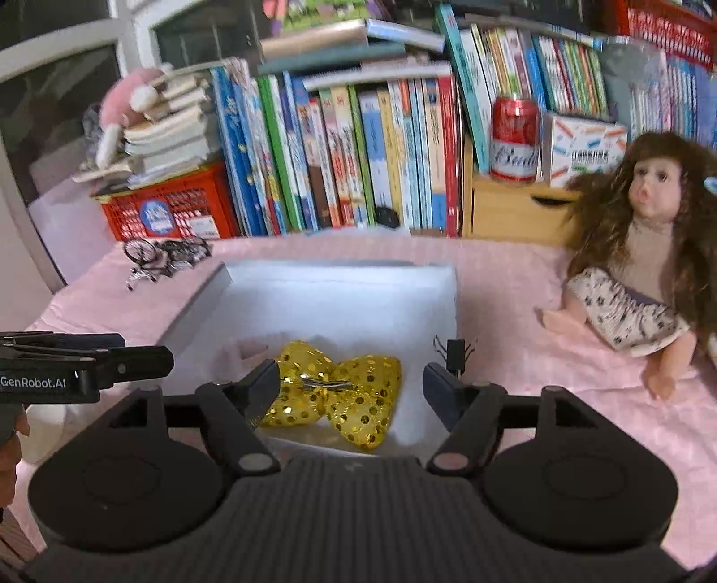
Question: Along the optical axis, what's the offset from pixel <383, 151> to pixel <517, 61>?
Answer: -12.7 centimeters.

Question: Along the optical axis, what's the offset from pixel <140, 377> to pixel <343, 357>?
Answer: 16.6 centimeters.

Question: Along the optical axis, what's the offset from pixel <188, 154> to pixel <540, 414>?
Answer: -38.0 centimeters.

